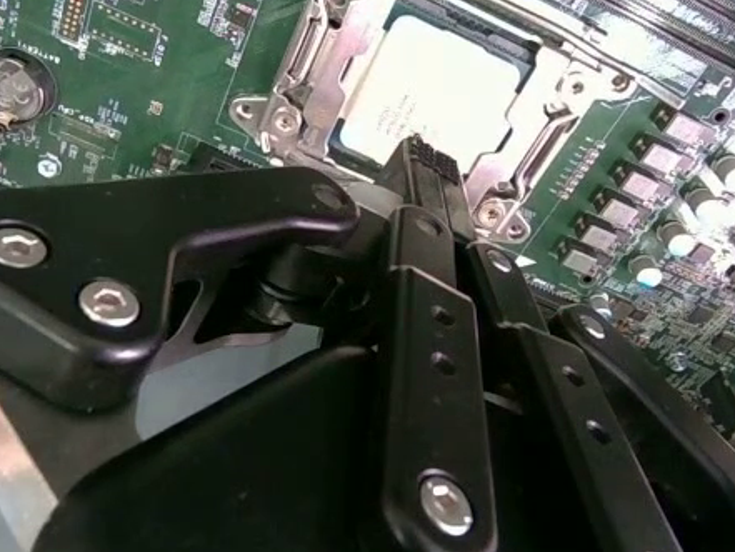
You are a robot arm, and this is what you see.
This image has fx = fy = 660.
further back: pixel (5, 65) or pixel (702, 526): pixel (5, 65)
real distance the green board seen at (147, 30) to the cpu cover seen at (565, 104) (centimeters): 12.1
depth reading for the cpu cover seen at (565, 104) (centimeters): 18.4
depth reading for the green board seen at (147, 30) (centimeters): 18.3
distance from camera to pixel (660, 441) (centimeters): 10.4
